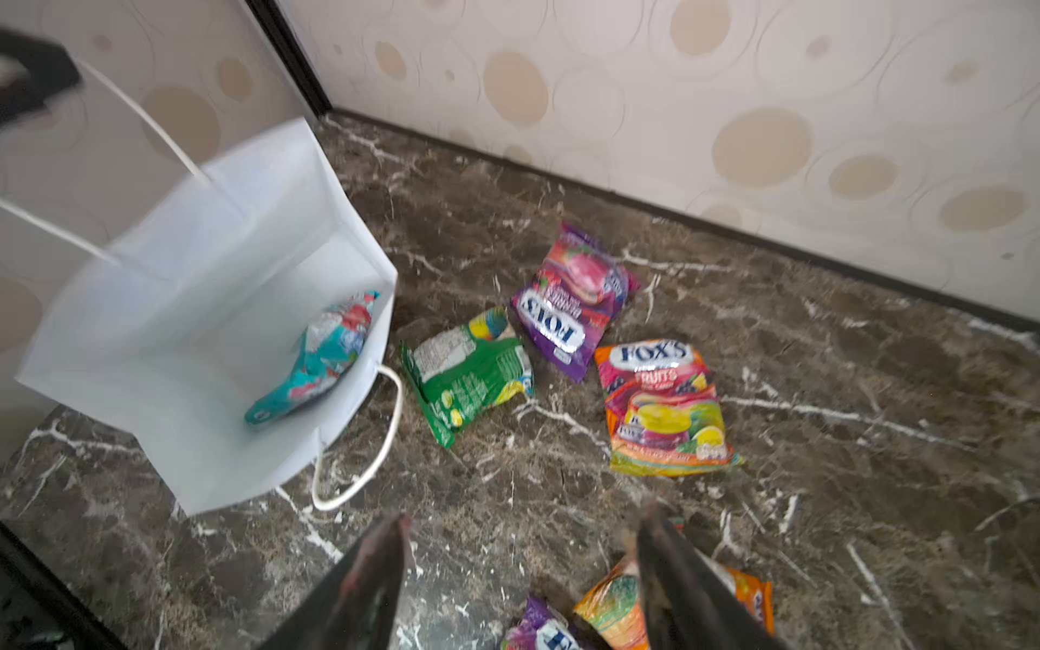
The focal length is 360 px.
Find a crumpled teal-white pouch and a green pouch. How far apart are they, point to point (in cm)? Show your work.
Crumpled teal-white pouch: at (320, 355), depth: about 31.5 cm
Green pouch: at (469, 375), depth: about 41.5 cm
Gap across the image: about 12.0 cm
Depth gap = 41.5 - 31.5 = 10.0 cm
Distance = sqrt(gap across the image^2 + depth gap^2) = sqrt(12.0^2 + 10.0^2) = 15.6 cm
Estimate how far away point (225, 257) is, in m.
0.250
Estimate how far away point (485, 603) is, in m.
0.362
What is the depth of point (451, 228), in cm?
55.9
